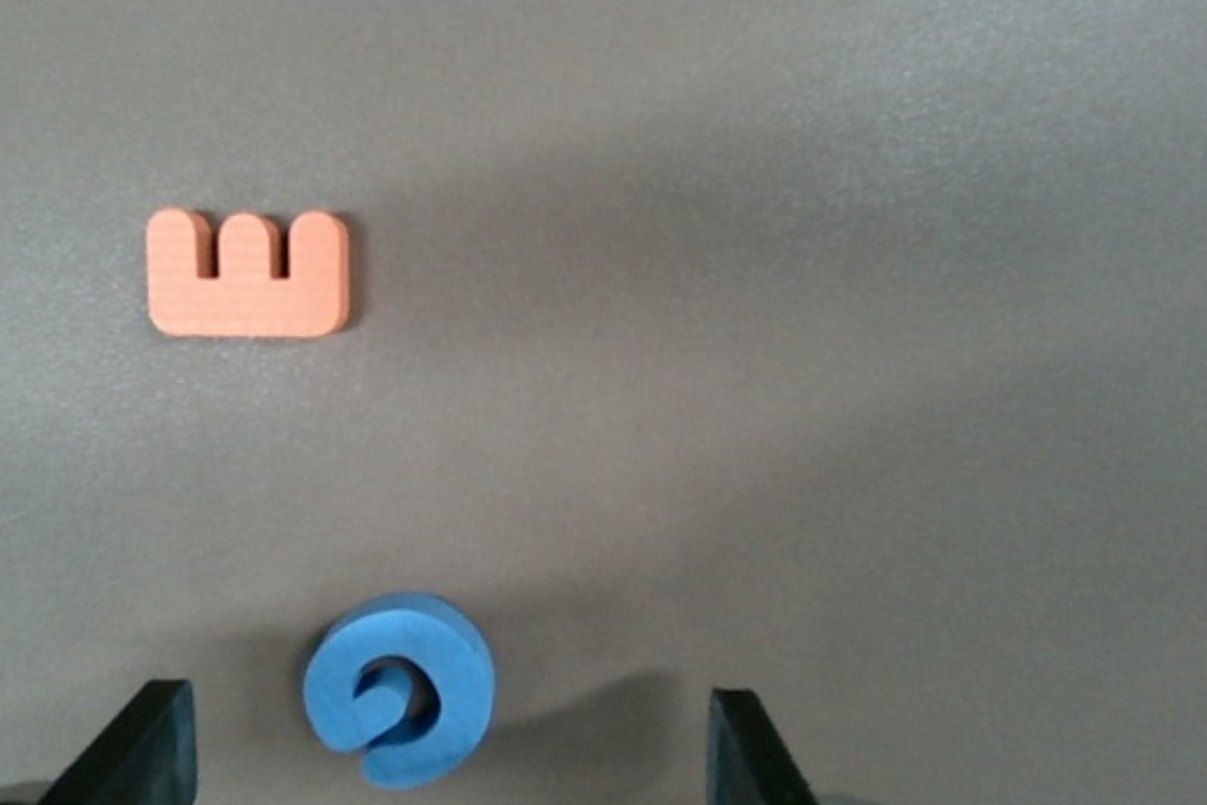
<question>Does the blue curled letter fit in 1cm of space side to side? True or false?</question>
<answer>false</answer>
